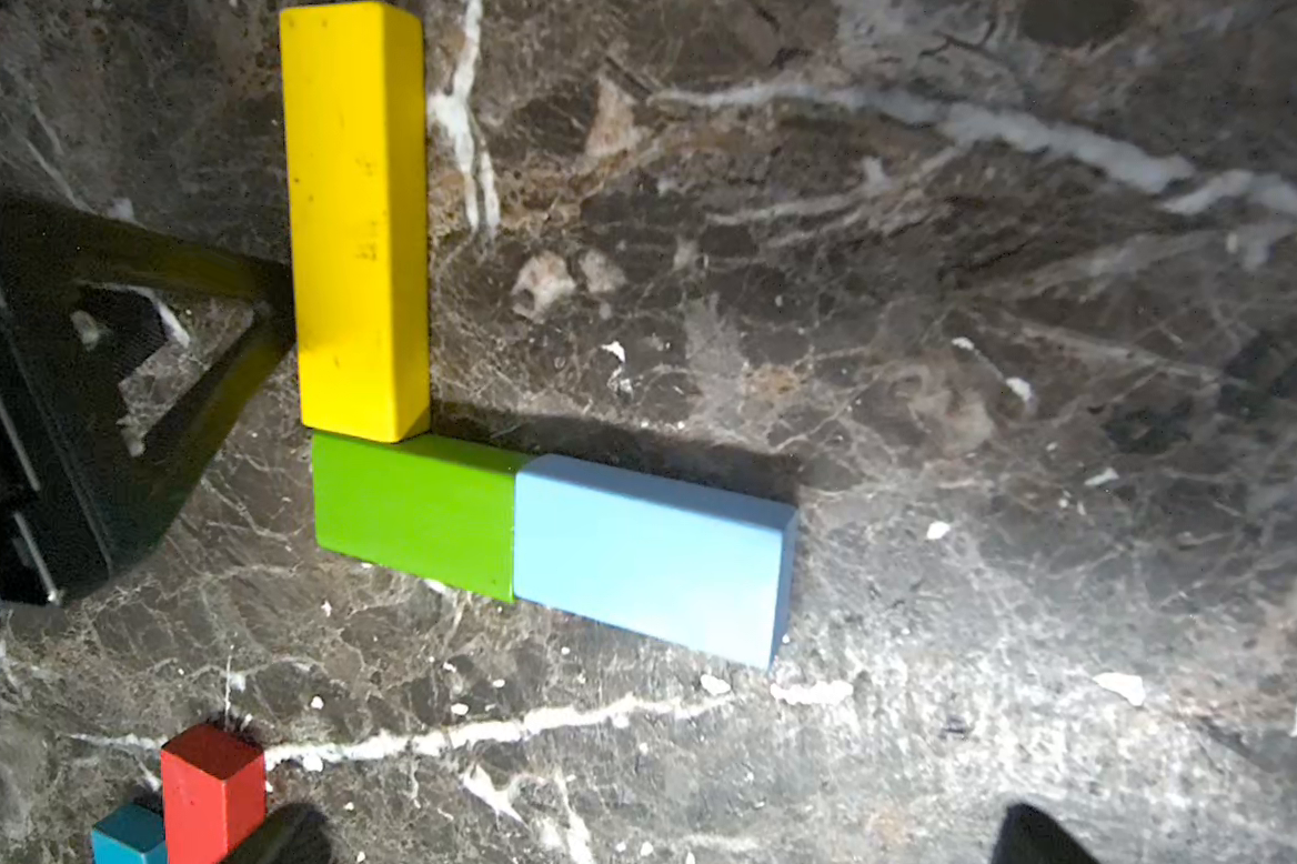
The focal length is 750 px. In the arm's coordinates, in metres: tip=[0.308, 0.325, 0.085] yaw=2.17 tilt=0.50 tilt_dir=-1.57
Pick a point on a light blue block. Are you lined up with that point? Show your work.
Light blue block: pixel (652, 555)
Going straight down, the gripper lands at: (776, 628)
Error right in the picture ≈ -0.027 m
Error up in the picture ≈ 0.010 m
Picture right, in the arm's axes = (cos(yaw), sin(yaw)) = (cos(2.17), sin(2.17)) = (-0.564, 0.826)
Picture up, in the arm's axes = (-sin(yaw), cos(yaw)) = (-0.826, -0.564)
Move = error right · picture right + error up · picture up = -0.027 · (-0.564, 0.826) + 0.010 · (-0.826, -0.564) = (0.007, -0.028) m
New position = tip + move = (0.308, 0.325) + (0.007, -0.028) = (0.315, 0.297) m
Length of the move = √(0.007² + (-0.028)²) = 0.029 m
Lined up (within 0.02 m)? 0.029 ≥ 0.02, so no
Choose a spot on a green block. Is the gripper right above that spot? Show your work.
Green block: pixel (414, 504)
Going straight down, the gripper lands at: (776, 628)
Error right in the picture ≈ -0.087 m
Error up in the picture ≈ 0.012 m
Picture right, in the arm's axes = (cos(yaw), sin(yaw)) = (cos(2.17), sin(2.17)) = (-0.564, 0.826)
Picture up, in the arm's axes = (-sin(yaw), cos(yaw)) = (-0.826, -0.564)
Move = error right · picture right + error up · picture up = -0.087 · (-0.564, 0.826) + 0.012 · (-0.826, -0.564) = (0.039, -0.079) m
New position = tip + move = (0.308, 0.325) + (0.039, -0.079) = (0.347, 0.246) m
Length of the move = √(0.039² + (-0.079)²) = 0.088 m
Lined up (within 0.02 m)? 0.088 ≥ 0.02, so no
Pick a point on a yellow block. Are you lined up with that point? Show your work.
Yellow block: pixel (355, 46)
Going straight down, the gripper lands at: (776, 628)
Error right in the picture ≈ -0.096 m
Error up in the picture ≈ 0.107 m
Picture right, in the arm's axes = (cos(yaw), sin(yaw)) = (cos(2.17), sin(2.17)) = (-0.564, 0.826)
Picture up, in the arm's axes = (-sin(yaw), cos(yaw)) = (-0.826, -0.564)
Move = error right · picture right + error up · picture up = -0.096 · (-0.564, 0.826) + 0.107 · (-0.826, -0.564) = (-0.034, -0.140) m
New position = tip + move = (0.308, 0.325) + (-0.034, -0.140) = (0.274, 0.185) m
Length of the move = √((-0.034)² + (-0.140)²) = 0.144 m
Lined up (within 0.02 m)? 0.144 ≥ 0.02, so no
